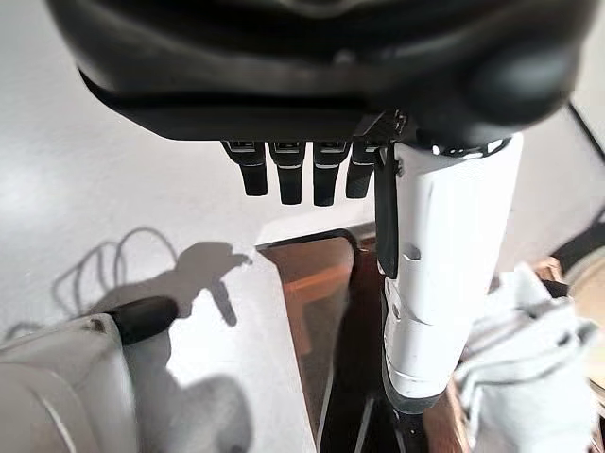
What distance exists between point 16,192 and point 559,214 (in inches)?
56.65

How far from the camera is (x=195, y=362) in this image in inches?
21.90

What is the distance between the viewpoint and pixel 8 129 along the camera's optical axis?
55.3 centimetres

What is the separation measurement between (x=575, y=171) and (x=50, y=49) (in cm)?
158.5

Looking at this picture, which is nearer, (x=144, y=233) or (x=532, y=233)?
(x=144, y=233)

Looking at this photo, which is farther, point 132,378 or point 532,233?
point 532,233

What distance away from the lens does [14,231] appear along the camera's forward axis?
515 millimetres

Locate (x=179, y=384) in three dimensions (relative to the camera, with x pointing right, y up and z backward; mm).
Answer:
(-233, -286, -540)

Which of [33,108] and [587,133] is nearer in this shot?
[33,108]

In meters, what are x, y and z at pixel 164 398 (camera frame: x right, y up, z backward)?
(-0.253, -0.304, -0.526)

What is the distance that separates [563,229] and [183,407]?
3.956 ft

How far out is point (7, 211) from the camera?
1.703ft

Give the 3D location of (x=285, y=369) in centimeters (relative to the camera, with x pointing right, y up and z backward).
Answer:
(-5.1, -29.3, -60.8)

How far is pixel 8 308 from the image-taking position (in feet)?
1.595

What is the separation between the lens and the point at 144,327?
1.643 feet

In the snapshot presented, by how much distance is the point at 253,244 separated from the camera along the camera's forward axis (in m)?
0.657

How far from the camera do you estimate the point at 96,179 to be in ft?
1.920

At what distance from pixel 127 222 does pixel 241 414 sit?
16.37 inches

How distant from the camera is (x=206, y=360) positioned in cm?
56.4

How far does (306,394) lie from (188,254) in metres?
0.363

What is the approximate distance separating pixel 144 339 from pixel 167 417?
0.466ft
